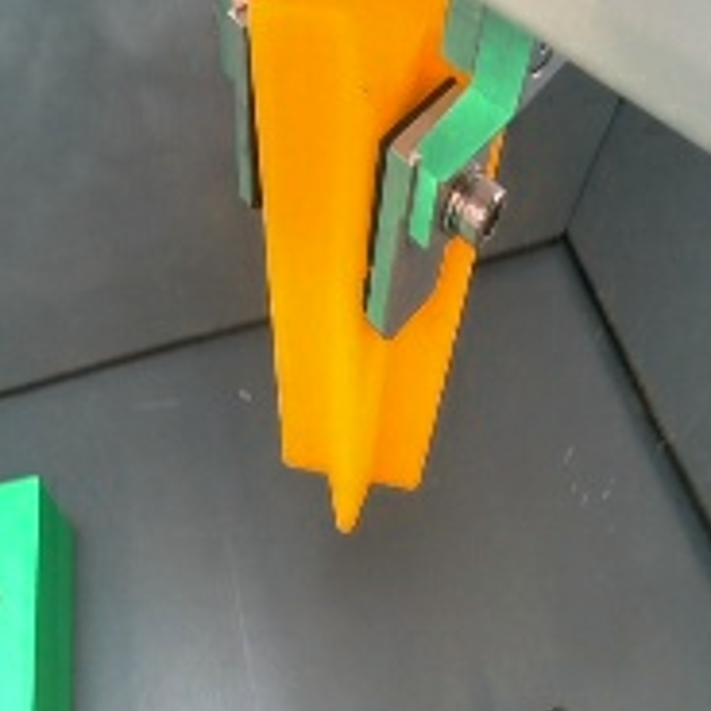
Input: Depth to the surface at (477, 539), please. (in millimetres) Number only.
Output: 335
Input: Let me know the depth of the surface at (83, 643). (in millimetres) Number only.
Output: 297
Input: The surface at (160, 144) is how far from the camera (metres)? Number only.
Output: 0.343
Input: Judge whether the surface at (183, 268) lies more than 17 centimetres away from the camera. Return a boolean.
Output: True
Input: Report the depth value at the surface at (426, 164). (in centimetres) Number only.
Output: 12.3
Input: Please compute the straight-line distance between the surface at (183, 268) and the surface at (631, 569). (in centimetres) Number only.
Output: 28.0
